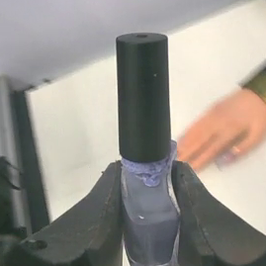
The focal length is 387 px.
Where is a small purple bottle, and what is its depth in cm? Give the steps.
Location: (151, 229)
Edges: (120, 155), (175, 152)
Size in pixels = √((175 - 120)² + (155 - 152)²) = 55 px
Real size ≈ 1.6 cm
Depth = focal length × real size / size in pixels = 387 × 1.6 / 55 = 11.3 cm
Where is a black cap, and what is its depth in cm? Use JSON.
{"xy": [141, 97], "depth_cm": 10.1}
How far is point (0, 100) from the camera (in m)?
0.70
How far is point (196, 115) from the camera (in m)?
0.58
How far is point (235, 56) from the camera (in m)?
0.64
